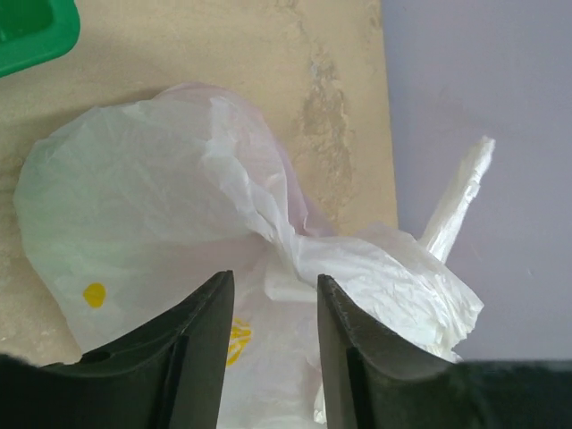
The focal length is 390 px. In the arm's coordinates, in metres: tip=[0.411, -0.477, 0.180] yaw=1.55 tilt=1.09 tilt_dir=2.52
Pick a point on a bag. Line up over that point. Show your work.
Bag: pixel (161, 200)
Where the gripper would land: (175, 261)
Gap right in the image ≈ -0.009 m
Gap up in the image ≈ 0.032 m
Image right, in the arm's axes = (cos(yaw), sin(yaw)) = (cos(1.55), sin(1.55)) = (0.021, 1.000)
Image up, in the arm's axes = (-sin(yaw), cos(yaw)) = (-1.000, 0.021)
Move = gap right × image right + gap up × image up = -0.009 × (0.021, 1.000) + 0.032 × (-1.000, 0.021) = (-0.032, -0.008) m
Goal = tip + move = (0.411, -0.477) + (-0.032, -0.008) = (0.379, -0.485) m
Distance to move = √((-0.032)² + (-0.008)²) = 0.033 m
Already lined up (within 0.02 m)? 0.033 ≥ 0.02, so no
